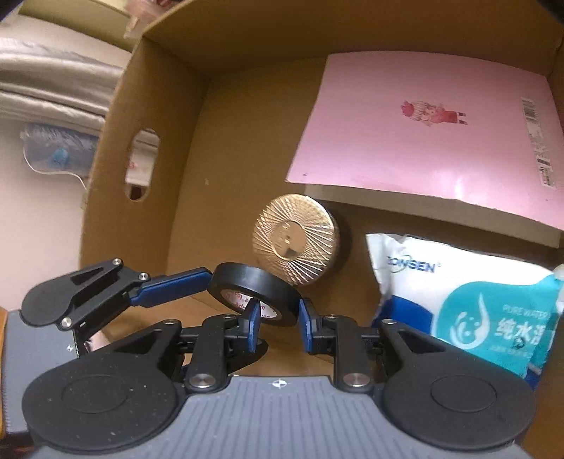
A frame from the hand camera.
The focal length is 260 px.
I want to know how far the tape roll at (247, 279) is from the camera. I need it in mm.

126 mm

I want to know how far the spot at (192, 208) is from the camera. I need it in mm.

279 mm

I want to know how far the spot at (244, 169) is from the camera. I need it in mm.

244 mm

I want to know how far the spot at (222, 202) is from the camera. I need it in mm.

257 mm

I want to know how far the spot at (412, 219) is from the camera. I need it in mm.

168 mm

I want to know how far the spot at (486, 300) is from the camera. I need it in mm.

92 mm

